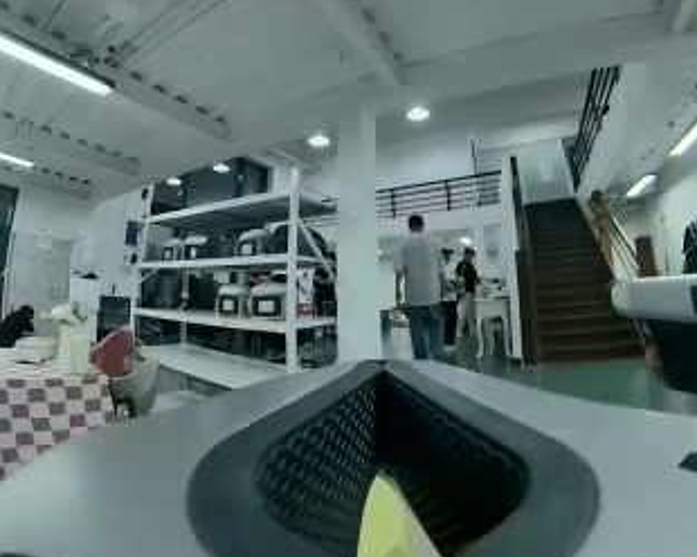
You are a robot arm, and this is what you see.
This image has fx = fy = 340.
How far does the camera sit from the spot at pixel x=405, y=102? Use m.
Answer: From where the picture was taken, the spot at pixel x=405, y=102 is about 2.296 m away.
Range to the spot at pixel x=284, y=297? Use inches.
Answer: The spot at pixel x=284, y=297 lies at roughly 91.1 in from the camera.
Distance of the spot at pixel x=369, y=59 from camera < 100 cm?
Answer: nope
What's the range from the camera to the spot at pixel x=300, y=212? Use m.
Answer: The camera sees the spot at pixel x=300, y=212 at a depth of 2.668 m.
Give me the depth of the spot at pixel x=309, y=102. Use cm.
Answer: The spot at pixel x=309, y=102 has a depth from the camera of 263.1 cm.
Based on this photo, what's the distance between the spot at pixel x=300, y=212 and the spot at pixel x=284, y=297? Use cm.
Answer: Between the spot at pixel x=300, y=212 and the spot at pixel x=284, y=297, the distance is 74.3 cm.
